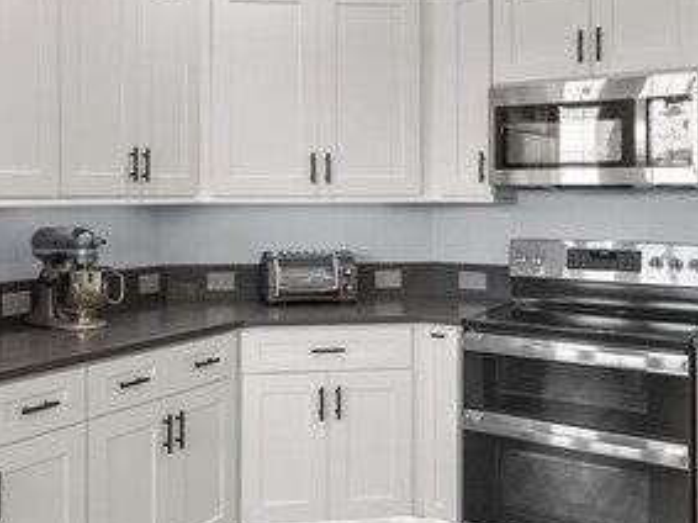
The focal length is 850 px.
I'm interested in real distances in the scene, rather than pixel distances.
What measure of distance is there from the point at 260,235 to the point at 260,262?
6.9 inches

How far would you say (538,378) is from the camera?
11.0 feet

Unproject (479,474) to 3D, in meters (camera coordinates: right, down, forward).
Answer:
(0.49, 0.82, 3.48)

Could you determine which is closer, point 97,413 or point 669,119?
point 97,413

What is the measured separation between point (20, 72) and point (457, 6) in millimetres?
2006

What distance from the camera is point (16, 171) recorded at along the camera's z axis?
104 inches

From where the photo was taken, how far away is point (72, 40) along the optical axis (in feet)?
9.36

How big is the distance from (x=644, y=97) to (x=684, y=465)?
4.45ft

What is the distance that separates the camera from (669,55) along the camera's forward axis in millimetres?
3420

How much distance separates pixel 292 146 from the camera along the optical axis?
3.69 meters

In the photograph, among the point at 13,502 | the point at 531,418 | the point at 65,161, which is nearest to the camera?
the point at 13,502

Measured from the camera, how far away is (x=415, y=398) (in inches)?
141

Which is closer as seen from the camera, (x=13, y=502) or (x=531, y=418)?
(x=13, y=502)

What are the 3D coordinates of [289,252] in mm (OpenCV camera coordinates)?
(-272, -42, 3776)

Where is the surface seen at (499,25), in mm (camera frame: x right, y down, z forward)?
(637, -1022, 3712)

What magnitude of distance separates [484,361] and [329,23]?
5.18 ft

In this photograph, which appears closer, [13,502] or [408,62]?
[13,502]

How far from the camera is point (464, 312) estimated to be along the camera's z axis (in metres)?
3.65

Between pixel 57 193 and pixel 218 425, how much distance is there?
3.56 feet

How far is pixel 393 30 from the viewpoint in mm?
3791

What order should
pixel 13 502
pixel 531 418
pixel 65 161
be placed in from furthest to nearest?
pixel 531 418, pixel 65 161, pixel 13 502

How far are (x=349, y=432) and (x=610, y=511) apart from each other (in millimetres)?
981

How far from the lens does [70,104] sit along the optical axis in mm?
2850
